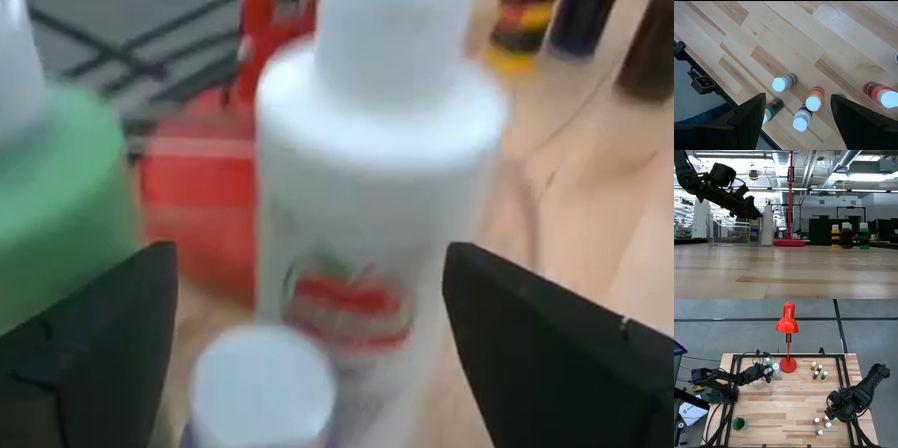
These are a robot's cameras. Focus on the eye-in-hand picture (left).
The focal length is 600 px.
finger-to-small white-capped purple bottle at column 258, row 395 gap (cm) = 2.6
in-plane offset from the tool axis to the white bottle at column 385, row 140 (cm; count left and up as positive) = (-1.0, +2.4)
